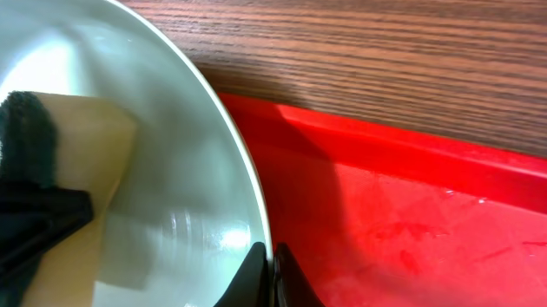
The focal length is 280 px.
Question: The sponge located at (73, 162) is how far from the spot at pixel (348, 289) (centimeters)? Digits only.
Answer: 11.4

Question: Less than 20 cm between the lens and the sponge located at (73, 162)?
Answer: Yes.

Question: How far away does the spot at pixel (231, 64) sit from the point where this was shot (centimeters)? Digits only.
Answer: 12.0

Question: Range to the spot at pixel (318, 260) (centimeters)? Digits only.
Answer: 10.8

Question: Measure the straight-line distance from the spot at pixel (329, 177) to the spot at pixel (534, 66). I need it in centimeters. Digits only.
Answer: 7.4

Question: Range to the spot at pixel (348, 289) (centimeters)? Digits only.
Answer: 10.5

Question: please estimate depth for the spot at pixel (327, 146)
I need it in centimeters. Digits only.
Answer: 10.0

